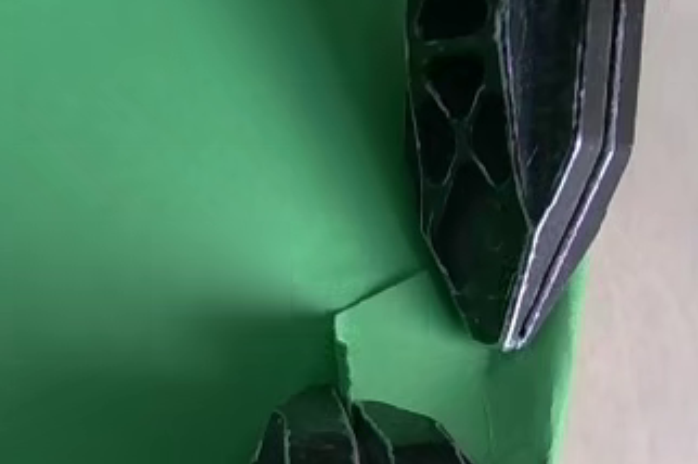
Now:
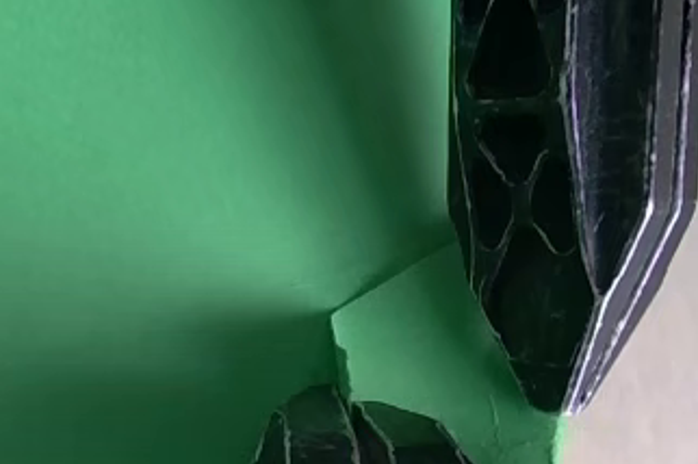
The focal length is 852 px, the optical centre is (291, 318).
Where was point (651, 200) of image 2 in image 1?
moved
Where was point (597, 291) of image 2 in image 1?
moved
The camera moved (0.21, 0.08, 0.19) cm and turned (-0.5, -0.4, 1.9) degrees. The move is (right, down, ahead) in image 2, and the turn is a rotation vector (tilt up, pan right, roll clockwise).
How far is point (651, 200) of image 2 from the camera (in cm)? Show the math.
Match in image 1: it moved, so can't triangulate
Depth by eye ≈ 9.3 cm
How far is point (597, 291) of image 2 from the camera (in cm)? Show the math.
Match in image 1: it moved, so can't triangulate
Depth by eye ≈ 9.7 cm
